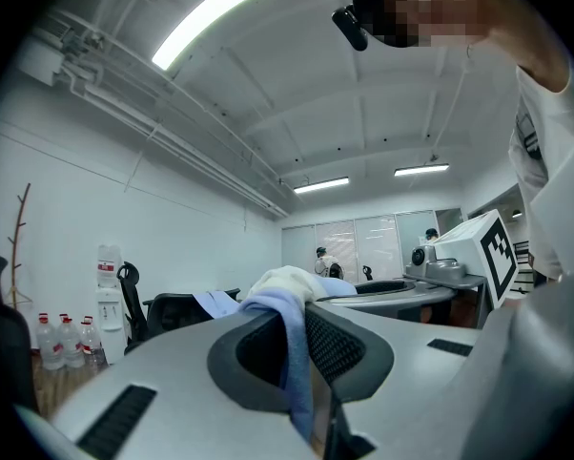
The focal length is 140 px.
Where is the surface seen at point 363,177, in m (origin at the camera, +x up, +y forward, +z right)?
(1.469, 3.534, 2.096)

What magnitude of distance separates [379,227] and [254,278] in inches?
131.00

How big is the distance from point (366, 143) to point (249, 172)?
2808mm

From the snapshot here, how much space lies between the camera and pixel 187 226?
82.57 inches

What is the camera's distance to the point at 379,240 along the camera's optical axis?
3.13 meters

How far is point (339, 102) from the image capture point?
188.7cm

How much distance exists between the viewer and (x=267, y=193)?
3.87 meters

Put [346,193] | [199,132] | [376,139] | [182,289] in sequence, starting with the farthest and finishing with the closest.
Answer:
1. [346,193]
2. [376,139]
3. [199,132]
4. [182,289]

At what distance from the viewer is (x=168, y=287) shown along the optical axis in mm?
1667

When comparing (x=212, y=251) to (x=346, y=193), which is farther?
(x=346, y=193)

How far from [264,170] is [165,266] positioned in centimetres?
300.1

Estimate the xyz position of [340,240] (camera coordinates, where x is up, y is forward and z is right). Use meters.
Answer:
(-0.258, 3.567, 1.392)

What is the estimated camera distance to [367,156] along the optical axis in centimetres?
265.9

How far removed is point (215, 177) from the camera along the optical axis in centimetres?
229.3

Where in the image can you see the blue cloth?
(293, 357)

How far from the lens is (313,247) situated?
12.633 ft

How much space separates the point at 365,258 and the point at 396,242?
84.0 centimetres

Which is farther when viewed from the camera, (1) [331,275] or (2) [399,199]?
(2) [399,199]
